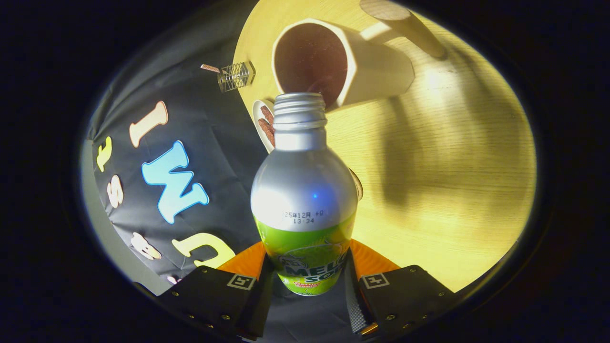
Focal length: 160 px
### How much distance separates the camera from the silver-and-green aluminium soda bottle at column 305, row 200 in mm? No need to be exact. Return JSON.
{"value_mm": 72}

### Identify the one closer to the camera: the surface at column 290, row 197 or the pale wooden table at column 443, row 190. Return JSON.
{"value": "surface at column 290, row 197"}

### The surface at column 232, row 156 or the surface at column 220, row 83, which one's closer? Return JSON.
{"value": "surface at column 220, row 83"}

